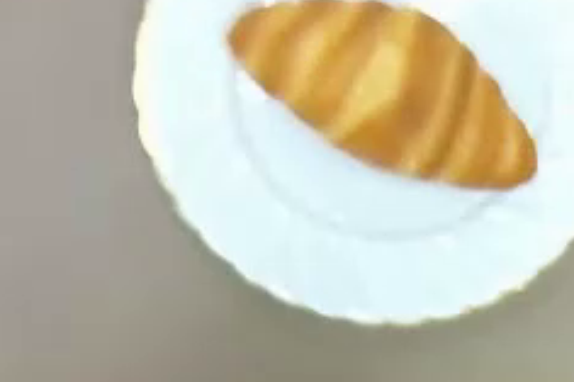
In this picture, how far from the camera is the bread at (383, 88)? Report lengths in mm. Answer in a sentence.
The bread at (383, 88) lies at roughly 350 mm from the camera.
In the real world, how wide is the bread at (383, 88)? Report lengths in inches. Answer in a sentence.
In reality, the bread at (383, 88) is 2.6 in wide.
